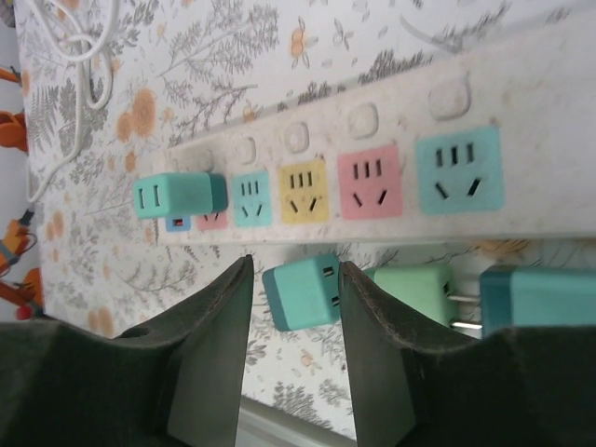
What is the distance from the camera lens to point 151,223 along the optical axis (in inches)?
14.50

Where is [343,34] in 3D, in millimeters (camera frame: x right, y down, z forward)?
(26, -111, 217)

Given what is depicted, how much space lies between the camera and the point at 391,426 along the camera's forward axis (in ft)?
0.229

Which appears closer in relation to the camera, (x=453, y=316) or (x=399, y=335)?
(x=399, y=335)

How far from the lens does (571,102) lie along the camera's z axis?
128 mm

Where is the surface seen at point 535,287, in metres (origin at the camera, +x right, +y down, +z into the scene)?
(0.093, 0.026, 0.142)

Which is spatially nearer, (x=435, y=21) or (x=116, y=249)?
(x=435, y=21)

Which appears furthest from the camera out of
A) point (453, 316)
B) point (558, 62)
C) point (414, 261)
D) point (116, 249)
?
point (116, 249)

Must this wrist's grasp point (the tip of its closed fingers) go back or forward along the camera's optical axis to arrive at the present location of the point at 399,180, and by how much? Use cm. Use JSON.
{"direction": "forward", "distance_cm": 2.1}

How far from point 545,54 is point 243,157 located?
162 mm

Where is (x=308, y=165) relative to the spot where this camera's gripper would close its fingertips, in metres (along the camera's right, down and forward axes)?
(0.007, -0.050, 0.053)

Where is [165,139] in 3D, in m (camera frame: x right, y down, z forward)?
(-0.126, -0.077, 0.341)

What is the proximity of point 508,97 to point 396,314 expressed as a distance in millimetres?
103

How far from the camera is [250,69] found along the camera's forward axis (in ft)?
0.875

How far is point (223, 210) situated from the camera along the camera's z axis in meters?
0.248

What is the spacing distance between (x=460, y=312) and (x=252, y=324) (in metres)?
0.159

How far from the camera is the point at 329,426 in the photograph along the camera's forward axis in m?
0.246

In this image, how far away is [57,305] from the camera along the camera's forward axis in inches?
22.21

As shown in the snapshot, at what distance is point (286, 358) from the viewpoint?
0.266 meters

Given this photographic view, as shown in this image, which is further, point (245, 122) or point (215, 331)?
point (245, 122)

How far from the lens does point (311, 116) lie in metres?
0.199

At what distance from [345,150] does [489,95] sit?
0.225 feet

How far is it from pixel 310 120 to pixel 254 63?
0.095m

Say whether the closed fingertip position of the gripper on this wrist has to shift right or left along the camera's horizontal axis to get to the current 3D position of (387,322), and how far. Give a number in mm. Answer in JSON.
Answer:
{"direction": "right", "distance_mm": 22}

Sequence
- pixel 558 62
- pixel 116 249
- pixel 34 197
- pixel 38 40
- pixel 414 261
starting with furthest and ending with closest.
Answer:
pixel 34 197
pixel 38 40
pixel 116 249
pixel 414 261
pixel 558 62

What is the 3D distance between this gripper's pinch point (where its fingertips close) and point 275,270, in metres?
0.082

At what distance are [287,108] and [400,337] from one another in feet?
0.667
